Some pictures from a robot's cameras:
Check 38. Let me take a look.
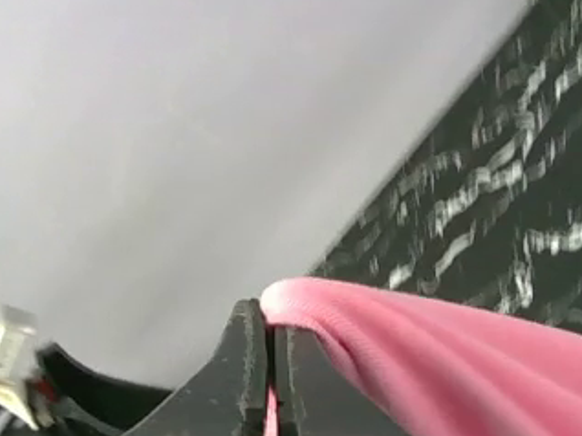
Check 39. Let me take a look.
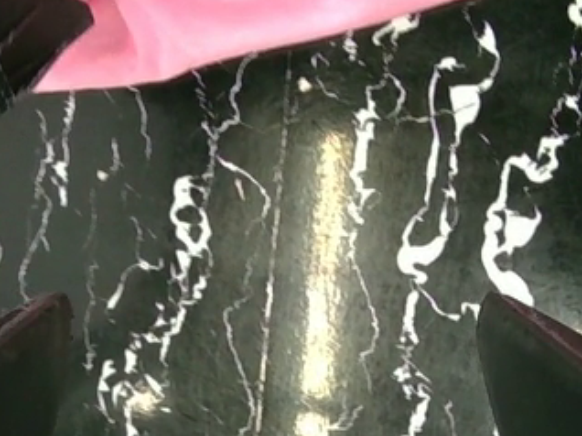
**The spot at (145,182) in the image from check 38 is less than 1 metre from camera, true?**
yes

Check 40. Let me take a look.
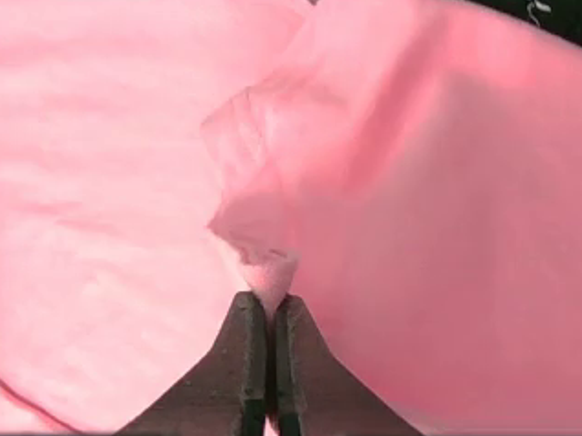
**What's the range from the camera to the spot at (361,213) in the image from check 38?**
0.861 metres

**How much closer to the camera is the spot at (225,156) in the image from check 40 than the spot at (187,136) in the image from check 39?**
0.100 metres

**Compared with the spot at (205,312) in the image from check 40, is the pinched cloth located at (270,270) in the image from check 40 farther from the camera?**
no

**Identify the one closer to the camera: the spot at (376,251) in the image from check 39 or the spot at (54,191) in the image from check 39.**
the spot at (376,251) in the image from check 39

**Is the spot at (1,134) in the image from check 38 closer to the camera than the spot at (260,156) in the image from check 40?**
no

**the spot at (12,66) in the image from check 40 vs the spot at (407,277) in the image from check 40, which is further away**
the spot at (12,66) in the image from check 40

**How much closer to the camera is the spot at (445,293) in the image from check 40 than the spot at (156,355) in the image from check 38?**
0.656 metres

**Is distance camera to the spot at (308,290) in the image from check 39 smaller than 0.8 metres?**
yes

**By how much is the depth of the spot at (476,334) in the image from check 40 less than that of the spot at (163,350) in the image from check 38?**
0.657 metres

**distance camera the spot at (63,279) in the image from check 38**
0.795 metres

